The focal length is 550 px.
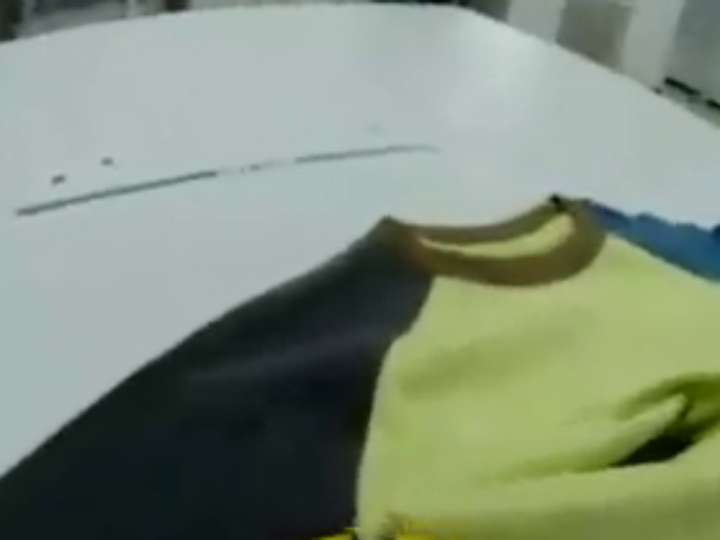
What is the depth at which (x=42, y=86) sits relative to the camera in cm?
47.7

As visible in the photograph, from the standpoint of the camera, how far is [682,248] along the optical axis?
1.003ft

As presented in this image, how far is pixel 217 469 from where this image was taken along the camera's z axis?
6.34 inches

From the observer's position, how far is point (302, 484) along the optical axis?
15.7cm

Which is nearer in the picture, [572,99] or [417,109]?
[417,109]

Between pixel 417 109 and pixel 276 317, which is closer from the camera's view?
pixel 276 317

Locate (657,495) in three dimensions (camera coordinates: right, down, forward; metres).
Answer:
(0.081, 0.060, 0.123)

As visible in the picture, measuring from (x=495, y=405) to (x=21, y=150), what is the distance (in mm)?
376

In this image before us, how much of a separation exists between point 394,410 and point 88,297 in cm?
14.8

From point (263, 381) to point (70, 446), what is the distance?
74mm

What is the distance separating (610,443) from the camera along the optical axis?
5.93 inches

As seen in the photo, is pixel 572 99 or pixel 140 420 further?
pixel 572 99

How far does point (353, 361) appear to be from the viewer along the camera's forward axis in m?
0.204

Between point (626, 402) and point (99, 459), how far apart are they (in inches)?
6.98

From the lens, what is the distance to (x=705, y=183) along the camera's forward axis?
418 mm

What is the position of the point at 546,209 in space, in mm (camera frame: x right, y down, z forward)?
(113, -38, 319)

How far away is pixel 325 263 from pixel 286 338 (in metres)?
0.053

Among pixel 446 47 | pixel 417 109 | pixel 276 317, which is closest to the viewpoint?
pixel 276 317

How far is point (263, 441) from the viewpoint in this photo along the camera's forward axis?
17.1cm

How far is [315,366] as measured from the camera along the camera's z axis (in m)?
0.201

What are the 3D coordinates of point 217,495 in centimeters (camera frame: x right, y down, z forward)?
(-4.4, 6.8, 15.3)

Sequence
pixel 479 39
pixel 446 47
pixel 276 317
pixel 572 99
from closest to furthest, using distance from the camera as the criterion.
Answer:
1. pixel 276 317
2. pixel 572 99
3. pixel 446 47
4. pixel 479 39

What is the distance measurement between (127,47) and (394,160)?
441 mm
